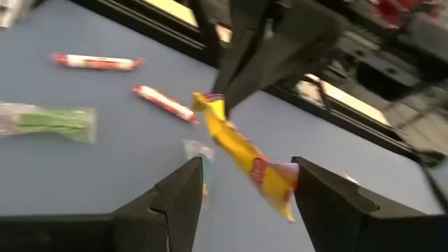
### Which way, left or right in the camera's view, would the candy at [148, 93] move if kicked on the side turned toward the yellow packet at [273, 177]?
Left

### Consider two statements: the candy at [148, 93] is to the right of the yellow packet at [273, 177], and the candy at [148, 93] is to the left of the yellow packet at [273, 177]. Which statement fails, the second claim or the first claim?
The first claim

